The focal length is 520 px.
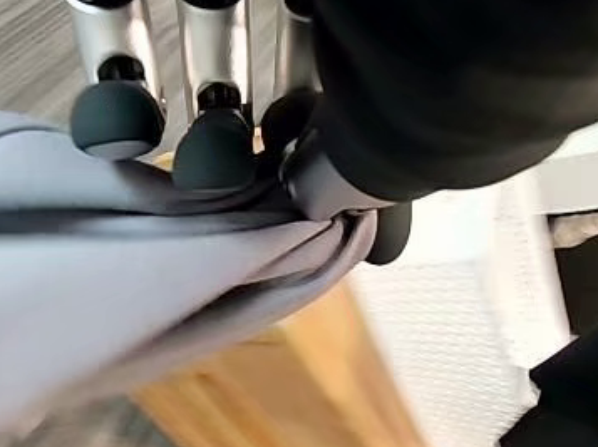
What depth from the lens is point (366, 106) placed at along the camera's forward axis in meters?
0.076

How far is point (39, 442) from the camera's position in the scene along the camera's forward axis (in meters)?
0.603

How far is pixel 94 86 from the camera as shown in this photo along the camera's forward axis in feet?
0.375

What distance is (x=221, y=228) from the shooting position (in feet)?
0.422

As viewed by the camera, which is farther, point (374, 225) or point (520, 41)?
point (374, 225)

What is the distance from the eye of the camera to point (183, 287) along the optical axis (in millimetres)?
123

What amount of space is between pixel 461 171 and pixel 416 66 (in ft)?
0.072

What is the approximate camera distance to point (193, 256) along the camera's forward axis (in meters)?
0.123

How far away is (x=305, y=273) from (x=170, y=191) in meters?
0.041

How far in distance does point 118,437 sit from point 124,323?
0.654m

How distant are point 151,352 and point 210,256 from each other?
0.030 metres

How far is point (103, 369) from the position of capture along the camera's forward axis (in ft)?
0.414

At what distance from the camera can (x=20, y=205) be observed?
13.2 cm

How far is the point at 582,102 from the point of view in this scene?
0.212 feet

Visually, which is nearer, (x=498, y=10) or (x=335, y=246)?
(x=498, y=10)

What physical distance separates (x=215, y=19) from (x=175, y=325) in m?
0.075

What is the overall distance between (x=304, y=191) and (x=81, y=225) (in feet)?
0.197

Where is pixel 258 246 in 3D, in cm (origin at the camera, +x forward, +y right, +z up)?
(12.5, -1.0, -0.6)

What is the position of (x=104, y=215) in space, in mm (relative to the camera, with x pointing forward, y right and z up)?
(133, -49, 2)

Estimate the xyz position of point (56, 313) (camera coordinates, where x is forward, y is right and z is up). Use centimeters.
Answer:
(12.1, -5.6, -2.1)
